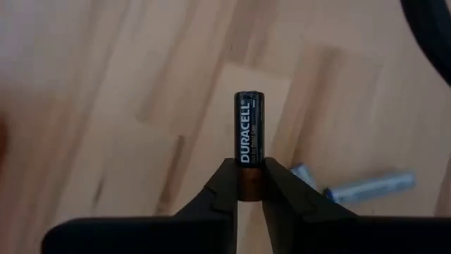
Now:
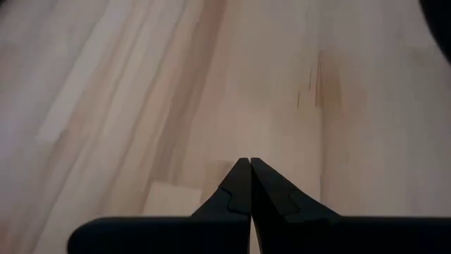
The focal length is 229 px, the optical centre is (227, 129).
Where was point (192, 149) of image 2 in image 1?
[282, 21]
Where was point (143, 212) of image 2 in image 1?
[212, 99]
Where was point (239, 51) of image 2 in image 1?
out of view
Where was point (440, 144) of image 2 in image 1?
out of view
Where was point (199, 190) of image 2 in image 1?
[289, 80]
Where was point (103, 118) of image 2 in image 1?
out of view
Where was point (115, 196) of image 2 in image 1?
[176, 75]
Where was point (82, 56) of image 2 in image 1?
out of view
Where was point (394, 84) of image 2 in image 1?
out of view
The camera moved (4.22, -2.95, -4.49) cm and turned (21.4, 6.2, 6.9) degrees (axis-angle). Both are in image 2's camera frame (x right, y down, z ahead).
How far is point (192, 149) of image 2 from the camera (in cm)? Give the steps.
Match in image 1: (282, 21)
Lens distortion: small
Without the rotation = (282, 21) rotated by (-21.4, -6.2, -6.9) degrees = (245, 111)
Shift in x = 245 - 192 = 53 px
Pixels from centre = 245 - 227 = 18 px
Depth = (focal length × move right - pixels from centre × move ahead) / shift = (229 × 4.22 - 18 × (-4.49)) / 53 = (966.38 - (-80.82)) / 53 = 1047.2 / 53 = 19.8 cm
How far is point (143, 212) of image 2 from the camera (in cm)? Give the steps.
Match in image 1: (212, 99)
Lens distortion: small
Without the rotation = (212, 99) rotated by (-21.4, -6.2, -6.9) degrees = (188, 190)
Shift in x = 188 - 143 = 45 px
Pixels from centre = 188 - 227 = -39 px
Depth = (focal length × move right - pixels from centre × move ahead) / shift = (229 × 4.22 - (-39) × (-4.49)) / 45 = (966.38 - 175.11) / 45 = 791.27 / 45 = 17.6 cm
